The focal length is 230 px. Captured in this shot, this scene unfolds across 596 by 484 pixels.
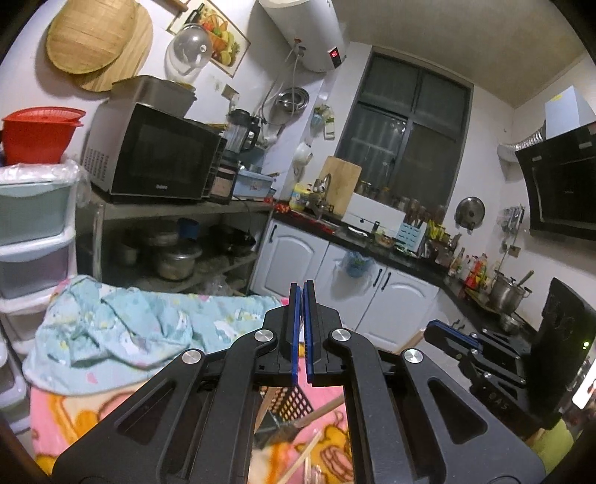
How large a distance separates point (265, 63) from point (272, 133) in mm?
555

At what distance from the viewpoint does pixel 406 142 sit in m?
1.872

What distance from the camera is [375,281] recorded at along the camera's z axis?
1.419 metres

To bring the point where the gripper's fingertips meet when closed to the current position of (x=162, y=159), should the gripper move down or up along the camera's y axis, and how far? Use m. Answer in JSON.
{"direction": "up", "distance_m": 0.269}

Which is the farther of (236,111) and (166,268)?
(236,111)

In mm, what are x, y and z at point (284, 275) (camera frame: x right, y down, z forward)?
(-98, 272, 1603)

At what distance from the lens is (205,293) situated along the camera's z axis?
3.686ft

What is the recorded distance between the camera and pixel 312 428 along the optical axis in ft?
1.099

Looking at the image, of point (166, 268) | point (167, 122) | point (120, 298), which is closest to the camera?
point (120, 298)

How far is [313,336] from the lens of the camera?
0.081m

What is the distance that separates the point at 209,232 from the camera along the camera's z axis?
144.0cm

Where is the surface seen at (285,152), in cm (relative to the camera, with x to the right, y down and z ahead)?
(-9.7, -67.5, 176.5)

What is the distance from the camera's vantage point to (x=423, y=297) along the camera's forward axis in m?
1.332

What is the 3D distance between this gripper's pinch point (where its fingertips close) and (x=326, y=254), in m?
1.378

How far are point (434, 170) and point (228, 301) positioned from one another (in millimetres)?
2031

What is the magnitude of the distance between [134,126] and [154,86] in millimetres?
132

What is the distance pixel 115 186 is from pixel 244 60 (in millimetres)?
1171

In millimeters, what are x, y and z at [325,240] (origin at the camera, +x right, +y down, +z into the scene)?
(177, 23, 1484)

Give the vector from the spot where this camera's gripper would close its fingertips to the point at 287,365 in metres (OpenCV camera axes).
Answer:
(-0.003, 0.008, -0.063)

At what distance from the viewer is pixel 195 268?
1060 millimetres

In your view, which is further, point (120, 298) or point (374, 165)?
point (374, 165)

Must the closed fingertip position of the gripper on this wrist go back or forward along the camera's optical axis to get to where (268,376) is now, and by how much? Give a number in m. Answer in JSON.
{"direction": "back", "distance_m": 0.066}

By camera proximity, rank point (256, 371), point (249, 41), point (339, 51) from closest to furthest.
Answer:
1. point (256, 371)
2. point (249, 41)
3. point (339, 51)

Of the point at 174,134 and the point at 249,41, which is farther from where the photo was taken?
the point at 249,41

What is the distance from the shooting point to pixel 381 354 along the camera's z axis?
7.1cm

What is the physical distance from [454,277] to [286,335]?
1922mm

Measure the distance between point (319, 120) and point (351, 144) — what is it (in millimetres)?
437
